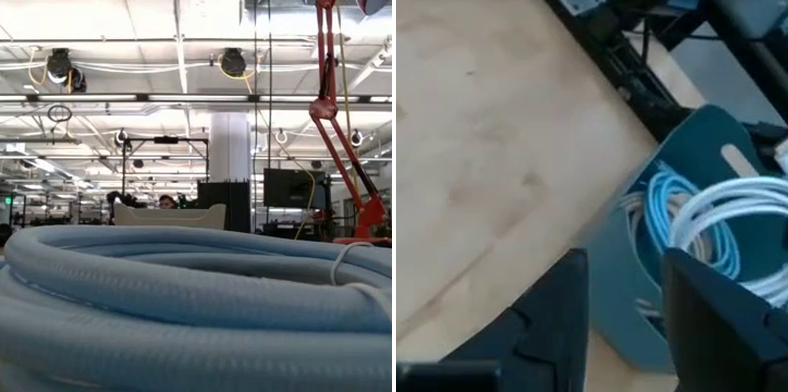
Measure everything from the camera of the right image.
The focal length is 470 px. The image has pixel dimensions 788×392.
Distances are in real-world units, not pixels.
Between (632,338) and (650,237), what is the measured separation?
0.112 meters

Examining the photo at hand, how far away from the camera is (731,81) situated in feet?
2.854

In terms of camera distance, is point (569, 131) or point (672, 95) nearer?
point (569, 131)

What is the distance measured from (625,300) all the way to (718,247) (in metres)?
0.198

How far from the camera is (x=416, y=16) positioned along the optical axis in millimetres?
475

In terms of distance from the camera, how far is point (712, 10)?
2.763 ft

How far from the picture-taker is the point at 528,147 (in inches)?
19.47

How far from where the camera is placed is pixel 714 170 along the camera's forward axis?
0.573 meters

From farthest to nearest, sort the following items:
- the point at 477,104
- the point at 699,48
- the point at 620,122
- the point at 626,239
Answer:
the point at 699,48, the point at 620,122, the point at 477,104, the point at 626,239

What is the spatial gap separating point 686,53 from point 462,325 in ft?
2.156

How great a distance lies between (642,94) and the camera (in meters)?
0.625

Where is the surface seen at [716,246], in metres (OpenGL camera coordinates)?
(0.144, -0.058, -0.545)

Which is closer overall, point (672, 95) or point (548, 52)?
point (548, 52)

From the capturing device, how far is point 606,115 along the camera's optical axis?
598 millimetres

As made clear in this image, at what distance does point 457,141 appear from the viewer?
442 mm

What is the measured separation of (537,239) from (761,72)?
1.993 ft

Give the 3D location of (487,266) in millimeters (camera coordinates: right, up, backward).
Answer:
(-92, -62, -408)

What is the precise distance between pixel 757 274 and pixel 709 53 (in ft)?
1.605

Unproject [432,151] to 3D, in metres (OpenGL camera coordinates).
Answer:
(-0.147, 0.041, -0.422)

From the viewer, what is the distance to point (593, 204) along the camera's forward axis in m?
0.518

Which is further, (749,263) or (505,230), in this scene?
(749,263)

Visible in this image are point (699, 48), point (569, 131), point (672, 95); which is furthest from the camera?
point (699, 48)

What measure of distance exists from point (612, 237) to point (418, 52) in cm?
27.2
